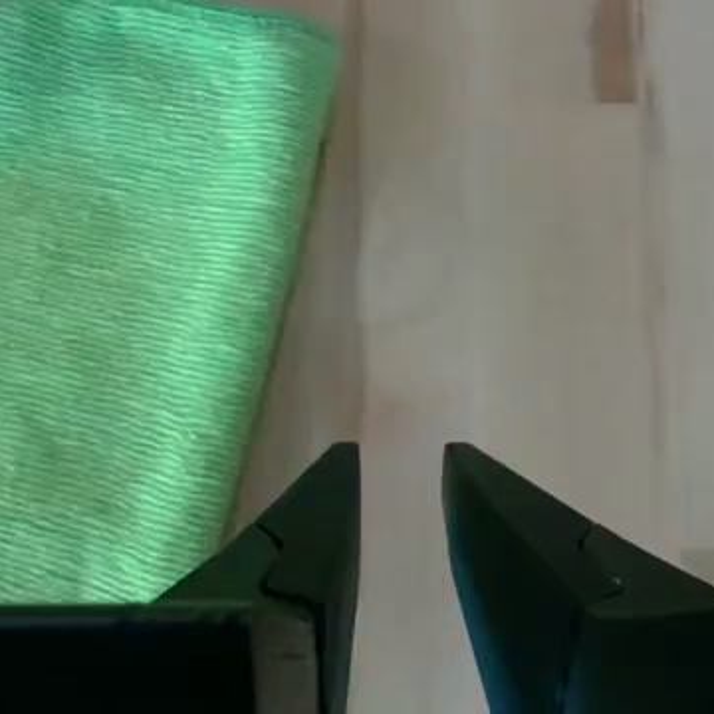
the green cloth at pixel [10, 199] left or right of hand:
left
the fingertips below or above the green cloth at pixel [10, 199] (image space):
below
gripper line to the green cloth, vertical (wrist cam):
up 3.7cm
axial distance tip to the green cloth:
9.5cm
